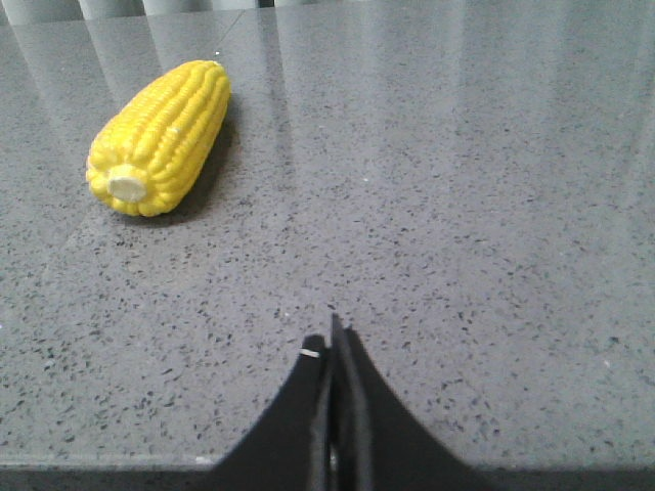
Operator: To aim at the corn, where should the TCP go, across and up or down? Use cm. Reply in plain English.
Robot: You point straight at the corn after moving 8.2 cm to the left and 2.9 cm up.
Operator: What is the depth value of the corn? Use cm. Reply in plain English.
Robot: The corn has a depth from the camera of 24.4 cm.
